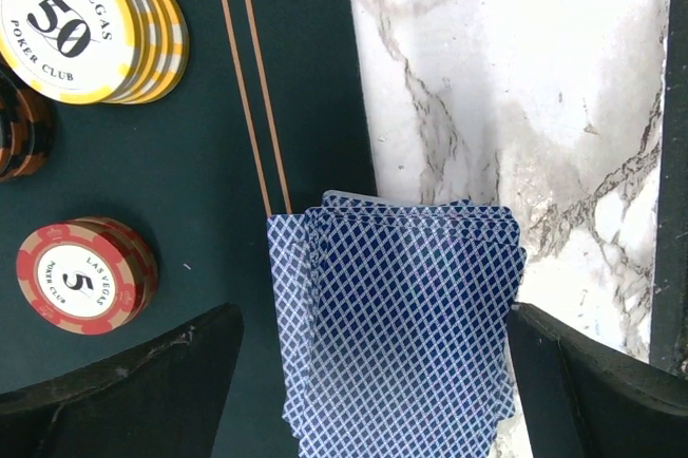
the white-yellow chip near (67, 37) forward offset from fingertips along the gripper's pointing direction: 0.046 m.
the white-yellow chip near (67, 37) lateral displacement from the jaws: 0.084 m left.
